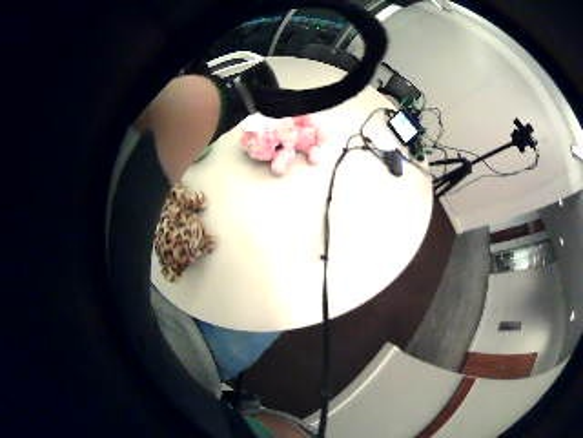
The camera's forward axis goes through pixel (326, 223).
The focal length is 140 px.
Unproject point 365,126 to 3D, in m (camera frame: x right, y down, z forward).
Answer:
(0.124, -0.306, 0.368)

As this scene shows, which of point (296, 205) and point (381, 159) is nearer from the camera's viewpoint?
point (296, 205)

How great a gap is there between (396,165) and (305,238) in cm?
31.9

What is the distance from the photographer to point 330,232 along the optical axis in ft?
0.84

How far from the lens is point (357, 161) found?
1.046 feet

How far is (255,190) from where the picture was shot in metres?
0.22

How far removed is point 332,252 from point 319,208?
0.08 metres

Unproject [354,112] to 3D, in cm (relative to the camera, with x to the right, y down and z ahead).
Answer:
(9.4, -37.2, 37.2)

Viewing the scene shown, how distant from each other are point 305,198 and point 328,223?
64mm

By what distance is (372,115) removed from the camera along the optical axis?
405mm

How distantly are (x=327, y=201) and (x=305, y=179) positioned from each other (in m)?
0.06

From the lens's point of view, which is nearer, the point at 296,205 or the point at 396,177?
the point at 296,205

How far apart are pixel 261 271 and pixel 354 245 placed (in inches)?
6.79

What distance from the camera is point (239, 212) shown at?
20.7 cm

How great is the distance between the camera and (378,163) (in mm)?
339

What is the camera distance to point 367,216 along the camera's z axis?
287 millimetres

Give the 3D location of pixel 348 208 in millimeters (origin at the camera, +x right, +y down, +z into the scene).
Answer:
(46, -30, 277)

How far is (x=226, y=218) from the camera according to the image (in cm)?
19.8

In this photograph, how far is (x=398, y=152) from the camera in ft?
1.18

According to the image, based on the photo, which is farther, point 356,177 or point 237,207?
point 356,177

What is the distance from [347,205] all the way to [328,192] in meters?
0.04
